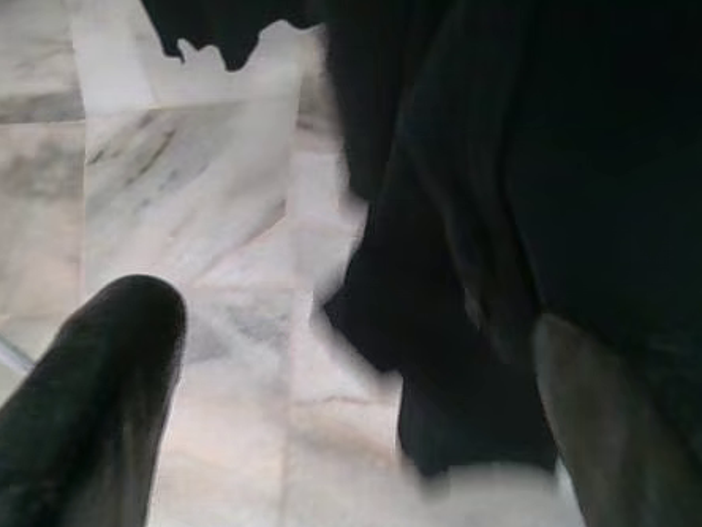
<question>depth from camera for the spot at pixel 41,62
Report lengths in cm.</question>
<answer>approximately 104.3 cm</answer>
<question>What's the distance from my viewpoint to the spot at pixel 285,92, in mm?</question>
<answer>approximately 945 mm</answer>
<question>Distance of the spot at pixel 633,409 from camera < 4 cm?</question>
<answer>no</answer>
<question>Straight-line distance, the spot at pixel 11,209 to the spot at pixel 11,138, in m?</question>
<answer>approximately 0.137 m</answer>
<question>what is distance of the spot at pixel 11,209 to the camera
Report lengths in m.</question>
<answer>approximately 0.921 m</answer>
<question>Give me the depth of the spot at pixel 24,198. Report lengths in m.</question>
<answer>approximately 0.926 m</answer>
